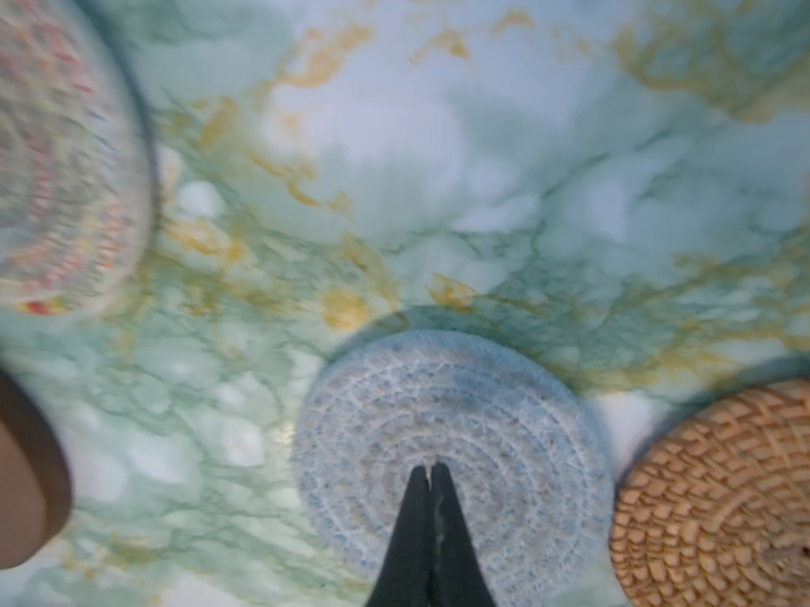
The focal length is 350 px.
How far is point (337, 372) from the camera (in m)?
0.112
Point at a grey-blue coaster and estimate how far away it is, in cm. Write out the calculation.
Position in the image: (430, 396)
Opposite edges: (297, 427), (612, 500)
Span in the image = √((612 - 297)² + (500 - 427)²) = 323 px
Actual span ≈ 10.2 cm
Depth = focal length · actual span / span in the image = 350 · 10.2 / 323 = 11.1 cm
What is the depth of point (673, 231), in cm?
9.1
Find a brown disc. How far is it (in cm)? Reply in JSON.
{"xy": [758, 500], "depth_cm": 10.2}
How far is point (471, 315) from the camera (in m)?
0.104
